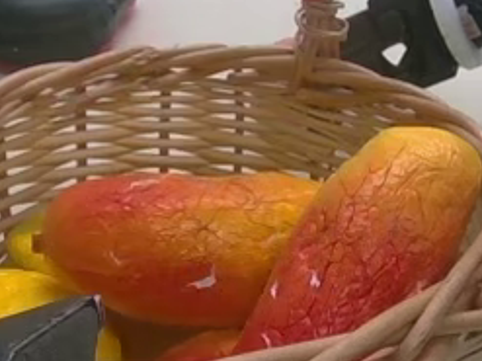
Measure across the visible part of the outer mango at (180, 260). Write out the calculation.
Real size ≈ 4.5 cm
Opposite edges: (180, 176), (180, 324)
Size in the image = 324 - 176 = 148 px
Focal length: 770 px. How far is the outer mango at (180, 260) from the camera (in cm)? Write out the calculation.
Distance = focal length × real size / size in the image = 770 × 4.5 / 148 = 23.4 cm
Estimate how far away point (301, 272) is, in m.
0.196
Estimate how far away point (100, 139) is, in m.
0.297
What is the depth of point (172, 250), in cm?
22.1
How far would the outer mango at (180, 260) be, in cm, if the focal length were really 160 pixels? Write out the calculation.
Distance = focal length × real size / size in the image = 160 × 4.5 / 148 = 4.9 cm
